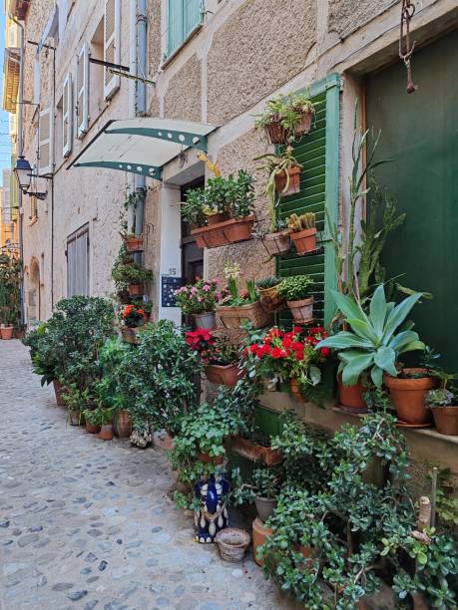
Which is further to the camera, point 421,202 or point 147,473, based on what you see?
point 147,473

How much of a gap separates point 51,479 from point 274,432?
1.88 metres

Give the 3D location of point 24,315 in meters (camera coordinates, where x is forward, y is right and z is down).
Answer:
(15.55, -6.96, 0.36)

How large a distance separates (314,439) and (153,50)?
4.44 metres

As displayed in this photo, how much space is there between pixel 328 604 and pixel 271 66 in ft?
10.1

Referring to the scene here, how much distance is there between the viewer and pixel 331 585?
2.12 meters

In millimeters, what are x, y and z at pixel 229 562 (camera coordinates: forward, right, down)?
(2488, 5, 1405)

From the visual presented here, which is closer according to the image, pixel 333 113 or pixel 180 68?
pixel 333 113

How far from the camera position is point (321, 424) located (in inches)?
104

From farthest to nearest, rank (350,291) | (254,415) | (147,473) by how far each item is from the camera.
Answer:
1. (147,473)
2. (254,415)
3. (350,291)

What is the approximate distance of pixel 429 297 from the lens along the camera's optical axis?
2084mm

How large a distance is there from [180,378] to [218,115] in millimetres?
2130

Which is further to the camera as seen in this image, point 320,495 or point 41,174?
point 41,174

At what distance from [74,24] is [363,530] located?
9.20 meters

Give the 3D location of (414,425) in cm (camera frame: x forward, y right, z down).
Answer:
(201, 82, 53)

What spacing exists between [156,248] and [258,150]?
1.97 meters

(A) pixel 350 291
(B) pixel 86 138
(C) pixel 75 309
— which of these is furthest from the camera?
(B) pixel 86 138

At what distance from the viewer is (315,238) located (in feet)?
8.38

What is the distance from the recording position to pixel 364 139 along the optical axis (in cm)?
235

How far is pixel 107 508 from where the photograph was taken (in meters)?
3.09

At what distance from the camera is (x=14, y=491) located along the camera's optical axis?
3.37 m

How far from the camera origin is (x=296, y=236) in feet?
8.25

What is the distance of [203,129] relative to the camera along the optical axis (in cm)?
367
